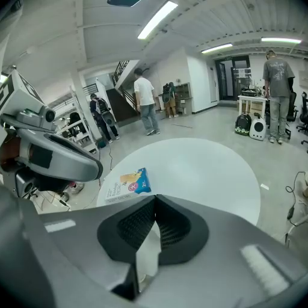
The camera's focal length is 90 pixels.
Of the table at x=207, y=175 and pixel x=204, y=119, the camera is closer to the table at x=207, y=175.
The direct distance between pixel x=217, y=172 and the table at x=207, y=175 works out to 0.035 m.
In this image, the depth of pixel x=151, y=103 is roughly 2.073 m.
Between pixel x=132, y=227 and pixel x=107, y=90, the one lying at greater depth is pixel x=107, y=90.
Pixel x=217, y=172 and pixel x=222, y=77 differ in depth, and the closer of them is pixel x=217, y=172.
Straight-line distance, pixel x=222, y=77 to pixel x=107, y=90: 6.084 m.
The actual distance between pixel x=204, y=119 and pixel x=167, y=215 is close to 3.205 m.
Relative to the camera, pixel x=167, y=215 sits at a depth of 0.082 m.
